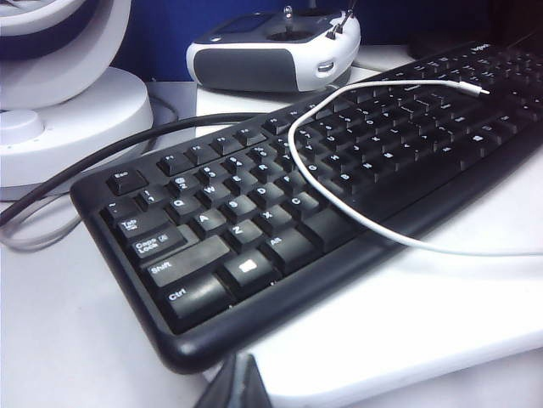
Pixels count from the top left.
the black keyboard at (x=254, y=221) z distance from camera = 19.8 cm
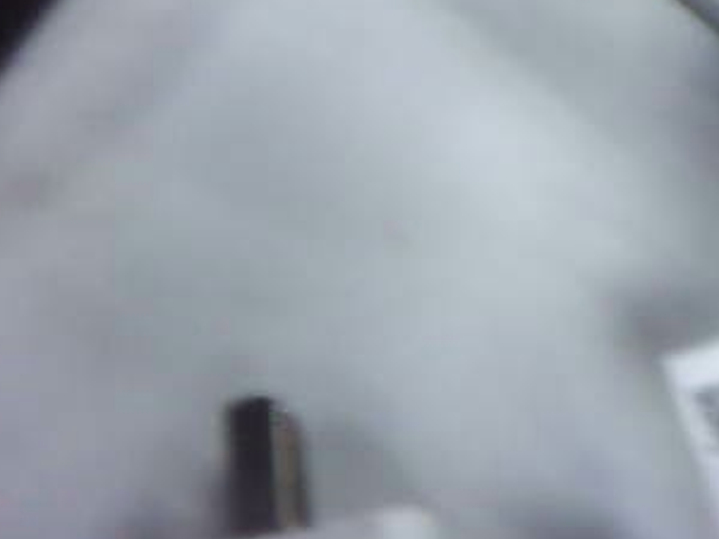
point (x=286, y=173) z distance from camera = 15.1 cm
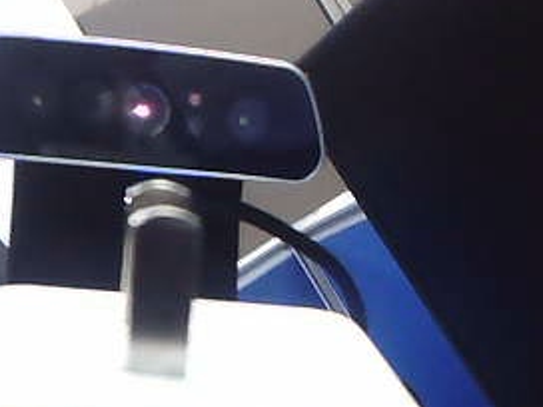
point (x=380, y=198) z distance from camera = 48.3 cm
